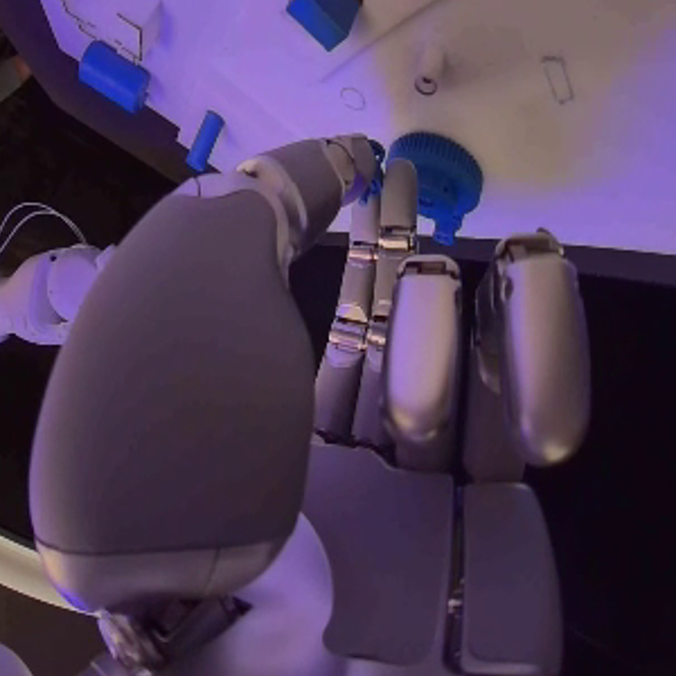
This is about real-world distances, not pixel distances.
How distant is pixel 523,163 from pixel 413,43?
roughly 78 millimeters
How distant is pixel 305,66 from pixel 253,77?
roughly 49 millimeters
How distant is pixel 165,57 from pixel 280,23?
roughly 126 millimeters
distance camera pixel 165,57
Estimated at 159 millimeters.
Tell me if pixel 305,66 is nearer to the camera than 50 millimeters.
no
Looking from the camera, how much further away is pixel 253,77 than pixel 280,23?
Approximately 51 millimeters.
